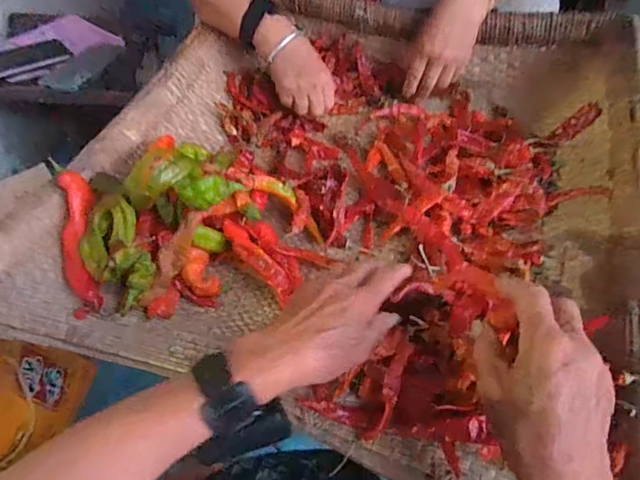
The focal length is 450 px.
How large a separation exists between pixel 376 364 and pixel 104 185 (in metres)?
0.37

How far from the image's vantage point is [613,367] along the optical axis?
0.38m

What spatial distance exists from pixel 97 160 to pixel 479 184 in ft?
1.50

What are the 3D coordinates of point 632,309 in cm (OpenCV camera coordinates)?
(27.5, 6.1, 39.8)

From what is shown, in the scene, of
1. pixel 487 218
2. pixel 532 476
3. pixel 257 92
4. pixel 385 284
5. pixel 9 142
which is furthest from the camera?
pixel 9 142

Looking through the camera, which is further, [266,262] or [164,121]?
[164,121]

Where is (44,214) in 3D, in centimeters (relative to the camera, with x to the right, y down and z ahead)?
(-29.4, -2.8, 48.5)

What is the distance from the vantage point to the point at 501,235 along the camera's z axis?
0.53 meters

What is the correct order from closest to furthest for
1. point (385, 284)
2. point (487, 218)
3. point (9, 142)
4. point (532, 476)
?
point (532, 476) → point (385, 284) → point (487, 218) → point (9, 142)

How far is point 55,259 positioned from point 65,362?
13.48 inches

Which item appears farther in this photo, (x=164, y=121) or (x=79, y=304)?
(x=164, y=121)

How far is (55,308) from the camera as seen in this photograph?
1.491 ft

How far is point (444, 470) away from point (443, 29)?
51.8 centimetres

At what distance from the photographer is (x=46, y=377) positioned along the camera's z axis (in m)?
0.67

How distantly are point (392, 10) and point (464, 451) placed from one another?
1.949ft

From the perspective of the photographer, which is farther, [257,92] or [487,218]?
[257,92]

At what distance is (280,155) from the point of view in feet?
2.05

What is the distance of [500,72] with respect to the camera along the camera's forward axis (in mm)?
689

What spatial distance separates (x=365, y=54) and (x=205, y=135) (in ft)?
0.91

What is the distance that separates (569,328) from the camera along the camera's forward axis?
0.30 m

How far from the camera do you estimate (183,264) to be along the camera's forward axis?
0.47m

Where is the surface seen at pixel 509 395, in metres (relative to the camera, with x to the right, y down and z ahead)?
(0.116, 0.095, 0.278)

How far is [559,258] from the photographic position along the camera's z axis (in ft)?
1.59
